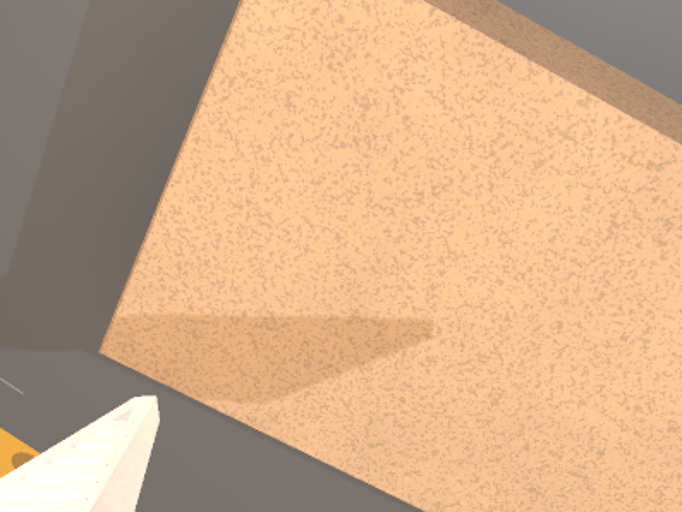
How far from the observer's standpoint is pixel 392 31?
0.575 feet

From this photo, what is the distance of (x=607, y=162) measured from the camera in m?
0.180

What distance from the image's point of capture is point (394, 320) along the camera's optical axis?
210 millimetres

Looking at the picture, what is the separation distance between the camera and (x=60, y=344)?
282 millimetres

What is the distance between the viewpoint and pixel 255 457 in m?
0.290

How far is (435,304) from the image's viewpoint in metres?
0.205

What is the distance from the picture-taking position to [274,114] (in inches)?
7.45

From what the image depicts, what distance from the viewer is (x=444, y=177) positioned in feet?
0.619

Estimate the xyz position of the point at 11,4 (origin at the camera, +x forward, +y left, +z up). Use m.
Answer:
(0.227, 0.086, 0.065)

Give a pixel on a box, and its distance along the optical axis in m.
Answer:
(504, 260), 0.196 m
